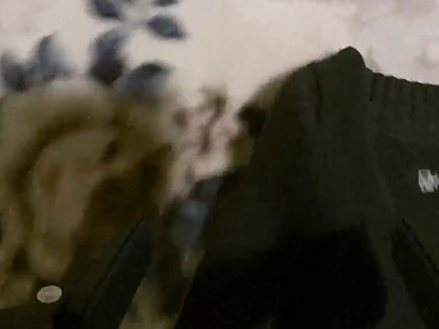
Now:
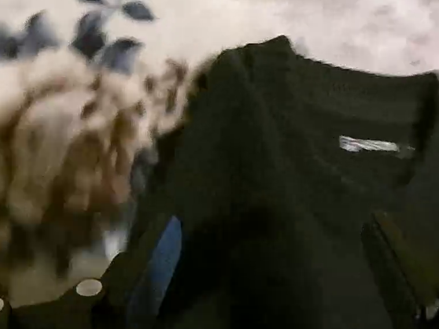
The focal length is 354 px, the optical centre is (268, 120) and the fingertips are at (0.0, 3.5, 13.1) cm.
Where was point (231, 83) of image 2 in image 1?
[291, 115]
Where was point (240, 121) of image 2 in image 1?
[301, 162]
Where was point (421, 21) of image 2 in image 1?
out of view
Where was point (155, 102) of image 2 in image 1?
[190, 141]
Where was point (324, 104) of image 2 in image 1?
[402, 134]
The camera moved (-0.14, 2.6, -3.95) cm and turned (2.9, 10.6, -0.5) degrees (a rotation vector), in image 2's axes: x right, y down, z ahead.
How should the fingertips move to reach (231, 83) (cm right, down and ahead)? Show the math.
Same point in image 1: (291, 115)
Lens distortion: small
Without the rotation = (291, 115) rotated by (-2.9, -10.6, 0.5) degrees = (225, 133)
Shift in y = 133 - 83 = 50 px
Pixels from centre = 133 - 120 = 13 px
Depth = (focal length · move down - pixels from centre · move ahead) / shift = (354 · 2.6 - 13 · (-3.95)) / 50 = (920.4 - (-51.35)) / 50 = 971.75 / 50 = 19.4 cm
Right of the camera = (x - centre x) · depth / focal length = (231 - 268) · 19.4 / 354 = -2.0 cm
Down from the camera = (y - centre y) · depth / focal length = (83 - 120) · 19.4 / 354 = -2.0 cm
From the fingertips = (right, down, depth) - fingertips = (-2.0, -2.0, 19.4) - (0.0, 3.5, 13.1) = (-2.0, -5.5, 6.3) cm
Is that point where the fingertips would close? no
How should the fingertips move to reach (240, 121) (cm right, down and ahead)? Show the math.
Same point in image 1: (301, 162)
Lens distortion: small
Without the rotation = (301, 162) rotated by (-2.9, -10.6, 0.5) degrees = (235, 180)
Shift in y = 180 - 121 = 59 px
Pixels from centre = 180 - 120 = 60 px
Depth = (focal length · move down - pixels from centre · move ahead) / shift = (354 · 2.6 - 60 · (-3.95)) / 59 = (920.4 - (-237)) / 59 = 1157.4 / 59 = 19.6 cm
Right of the camera = (x - centre x) · depth / focal length = (240 - 268) · 19.6 / 354 = -1.6 cm
Down from the camera = (y - centre y) · depth / focal length = (121 - 120) · 19.6 / 354 = 0.1 cm
From the fingertips = (right, down, depth) - fingertips = (-1.6, 0.1, 19.6) - (0.0, 3.5, 13.1) = (-1.6, -3.4, 6.5) cm
Is that point where the fingertips would close? no
